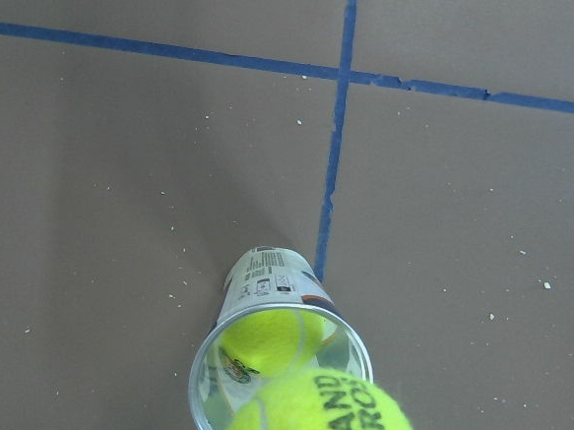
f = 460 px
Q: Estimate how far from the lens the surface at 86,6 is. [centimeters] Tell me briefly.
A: The z-distance from the camera to the surface at 86,6 is 37.5 centimeters.
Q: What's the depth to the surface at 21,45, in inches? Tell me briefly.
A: From the viewpoint of this photo, the surface at 21,45 is 14.8 inches away.
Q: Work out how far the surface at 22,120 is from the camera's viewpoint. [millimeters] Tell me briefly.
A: The camera is separated from the surface at 22,120 by 379 millimeters.
